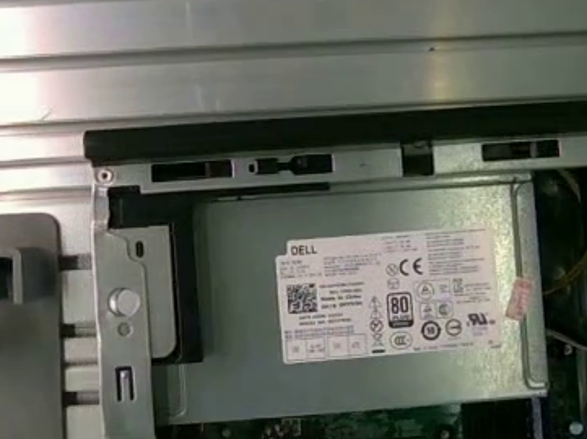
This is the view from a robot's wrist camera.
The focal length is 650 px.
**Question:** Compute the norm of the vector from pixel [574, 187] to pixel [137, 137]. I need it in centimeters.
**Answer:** ~22.2 cm

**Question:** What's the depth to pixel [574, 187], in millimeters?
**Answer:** The camera is 326 mm from pixel [574, 187].

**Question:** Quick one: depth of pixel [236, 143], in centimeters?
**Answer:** It's 21.1 cm away.

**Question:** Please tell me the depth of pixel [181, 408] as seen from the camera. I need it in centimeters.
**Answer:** 21.8 cm from the camera.

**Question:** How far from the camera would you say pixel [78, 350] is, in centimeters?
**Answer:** Around 36.5 cm.

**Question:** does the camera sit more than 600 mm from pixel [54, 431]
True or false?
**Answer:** False

